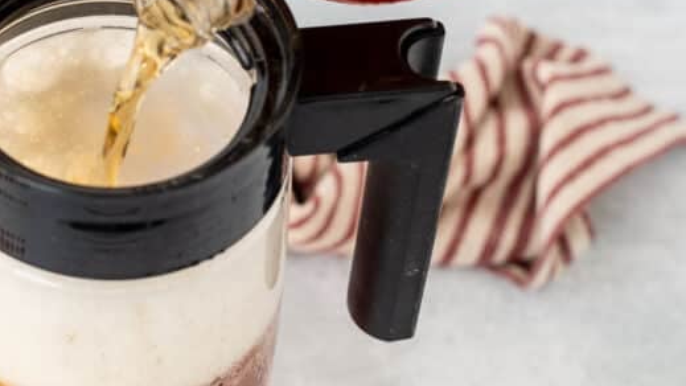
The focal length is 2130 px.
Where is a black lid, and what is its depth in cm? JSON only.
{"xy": [83, 209], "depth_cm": 60.7}
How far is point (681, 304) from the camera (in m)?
0.897
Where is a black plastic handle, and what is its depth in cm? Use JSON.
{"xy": [397, 147], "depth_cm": 66.9}
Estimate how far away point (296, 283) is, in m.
0.906
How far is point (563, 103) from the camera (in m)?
0.932
